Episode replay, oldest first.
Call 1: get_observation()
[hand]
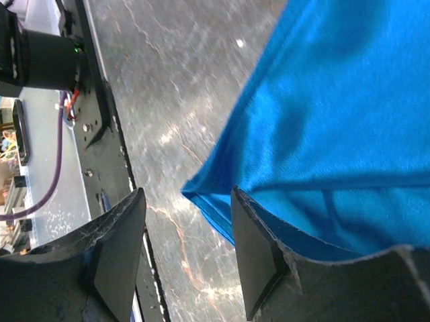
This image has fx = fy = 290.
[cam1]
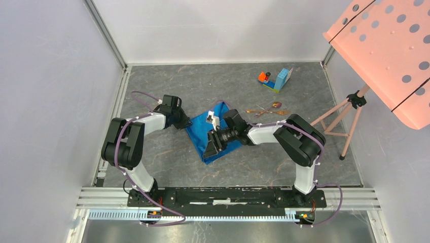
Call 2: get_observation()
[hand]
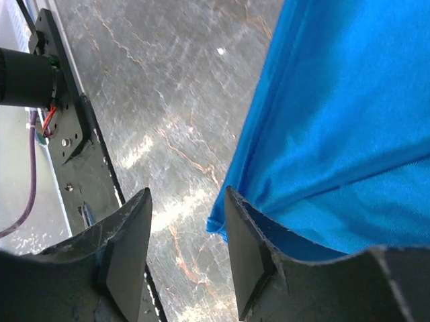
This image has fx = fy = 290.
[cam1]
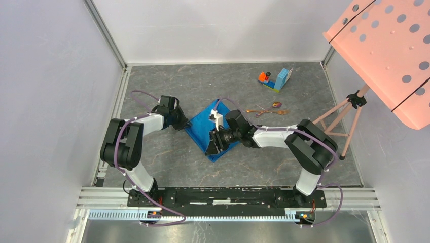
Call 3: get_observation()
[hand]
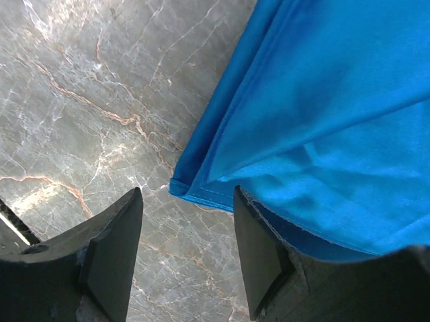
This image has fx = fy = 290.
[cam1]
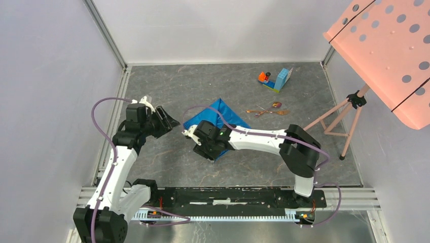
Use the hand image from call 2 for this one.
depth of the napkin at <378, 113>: 13.8 cm
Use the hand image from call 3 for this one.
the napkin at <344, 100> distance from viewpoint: 15.3 cm
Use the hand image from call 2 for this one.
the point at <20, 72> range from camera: 29.4 cm
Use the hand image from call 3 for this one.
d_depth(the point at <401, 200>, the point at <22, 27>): 5.7 cm
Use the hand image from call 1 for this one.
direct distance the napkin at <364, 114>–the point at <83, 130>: 31.1 cm
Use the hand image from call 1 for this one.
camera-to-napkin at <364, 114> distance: 12.3 cm
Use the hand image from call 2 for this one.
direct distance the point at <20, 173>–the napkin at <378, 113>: 51.3 cm
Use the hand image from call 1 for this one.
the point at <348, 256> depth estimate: 6.9 cm
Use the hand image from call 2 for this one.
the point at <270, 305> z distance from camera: 6.5 cm
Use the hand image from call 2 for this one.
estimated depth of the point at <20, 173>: 45.8 cm
